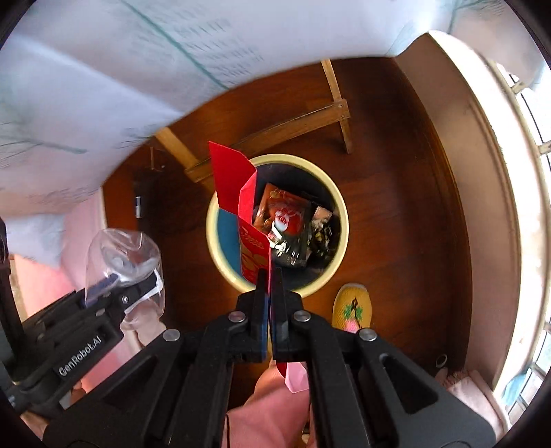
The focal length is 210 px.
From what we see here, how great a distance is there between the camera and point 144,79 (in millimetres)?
89

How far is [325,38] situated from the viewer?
96 millimetres

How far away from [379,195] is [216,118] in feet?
2.040

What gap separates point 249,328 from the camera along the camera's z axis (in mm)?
76

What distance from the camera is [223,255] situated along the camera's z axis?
1.247 feet

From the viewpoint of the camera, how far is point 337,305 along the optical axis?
21.25 inches

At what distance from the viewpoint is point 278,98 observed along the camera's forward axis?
2.185ft

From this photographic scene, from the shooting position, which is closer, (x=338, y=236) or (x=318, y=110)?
(x=338, y=236)

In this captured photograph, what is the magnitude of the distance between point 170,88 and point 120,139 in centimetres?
6.3

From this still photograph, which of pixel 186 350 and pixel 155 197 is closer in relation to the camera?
pixel 186 350

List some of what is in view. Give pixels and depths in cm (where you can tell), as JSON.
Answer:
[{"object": "yellow knitted slipper", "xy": [353, 307], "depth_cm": 50.9}, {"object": "folded red envelope", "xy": [238, 193]}, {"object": "round bin", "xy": [339, 221], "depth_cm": 37.1}]

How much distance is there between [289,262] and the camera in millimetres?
474

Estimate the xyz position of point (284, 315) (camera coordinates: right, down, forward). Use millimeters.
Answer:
(6, 40, 80)

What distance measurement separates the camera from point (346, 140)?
1.784 feet

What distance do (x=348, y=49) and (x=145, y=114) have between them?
15.0 centimetres

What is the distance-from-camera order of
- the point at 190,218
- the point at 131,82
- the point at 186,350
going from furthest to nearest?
the point at 190,218
the point at 131,82
the point at 186,350

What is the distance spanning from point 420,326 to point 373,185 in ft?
1.580

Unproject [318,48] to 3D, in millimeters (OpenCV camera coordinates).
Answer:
(33, -109, 105)
